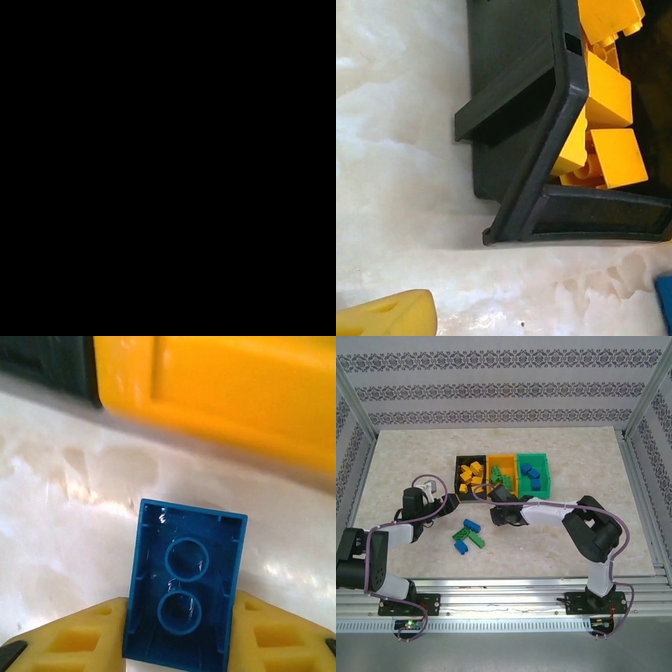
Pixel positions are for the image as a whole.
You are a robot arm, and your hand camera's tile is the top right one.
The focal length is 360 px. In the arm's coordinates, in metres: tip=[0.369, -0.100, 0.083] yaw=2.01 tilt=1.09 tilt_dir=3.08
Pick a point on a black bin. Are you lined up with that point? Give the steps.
Black bin: at (561, 95)
Going straight down, the gripper lands at: (440, 319)
Gap right in the image ≈ -0.008 m (measured in the arm's xy plane; from this camera angle, the point appears right of the landing spot)
Gap up in the image ≈ 0.061 m
Image right, in the arm's axes = (cos(yaw), sin(yaw)) = (cos(2.01), sin(2.01)) = (-0.425, 0.905)
Image up, in the arm's axes = (-sin(yaw), cos(yaw)) = (-0.905, -0.425)
Move = gap right * image right + gap up * image up = -0.008 * (-0.425, 0.905) + 0.061 * (-0.905, -0.425) = (-0.052, -0.033) m
Target = tip + move = (0.369, -0.100) + (-0.052, -0.033) = (0.317, -0.133) m
Distance to move = sqrt((-0.052)^2 + (-0.033)^2) = 0.062 m
Lined up (within 0.02 m)? 0.062 >= 0.02, so no
